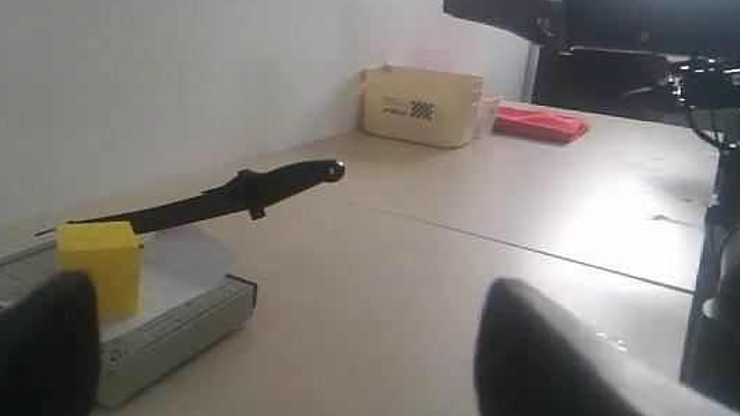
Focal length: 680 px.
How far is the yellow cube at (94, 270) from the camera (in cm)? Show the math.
True span ≈ 5.9 cm
Edge pixels: (61, 270), (139, 270)
Span in the image = 139 − 61 = 78 px
Distance from the camera = focal length × true span ÷ span in the image = 680 × 5.9 ÷ 78 = 51.4 cm
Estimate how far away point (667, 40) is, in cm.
42.4
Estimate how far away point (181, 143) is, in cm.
103.8
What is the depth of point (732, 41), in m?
0.408
